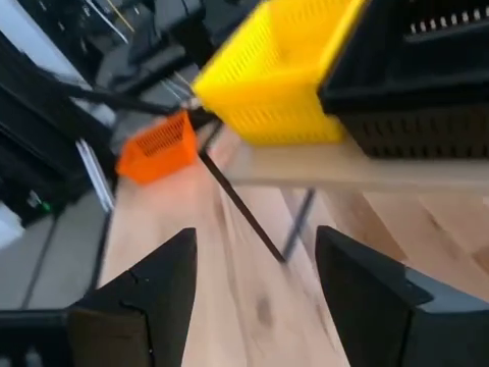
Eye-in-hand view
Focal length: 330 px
Query: how far ahead of the gripper tips is the black basket at x=433, y=91 along its axis
I need it in millimetres.
Result: The black basket at x=433, y=91 is 62 mm ahead.
Query: Side offset from my fingertips to the black basket at x=433, y=91? I need it in millimetres.
Result: Something like 84 mm right.
Query: Hand frame: the black basket at x=433, y=91's up/down offset from the tool axis? I need it in millimetres.
Result: A correction of 42 mm up.
Query: Euclidean distance, fingertips → the yellow basket at x=257, y=83? I need it in millimetres.
Result: It's 151 mm.
